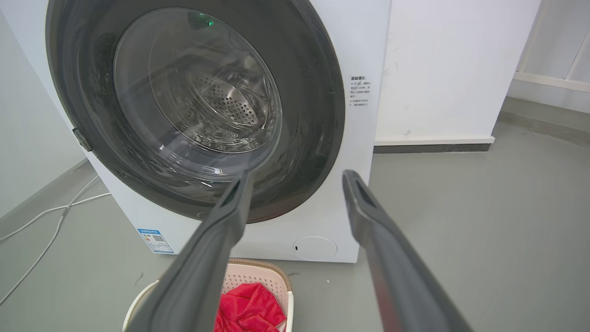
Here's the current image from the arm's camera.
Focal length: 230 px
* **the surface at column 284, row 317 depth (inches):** 20.1
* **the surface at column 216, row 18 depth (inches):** 11.8
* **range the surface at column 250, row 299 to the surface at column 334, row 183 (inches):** 13.7
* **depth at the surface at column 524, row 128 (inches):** 44.5
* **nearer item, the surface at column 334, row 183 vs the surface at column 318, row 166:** surface at column 318, row 166
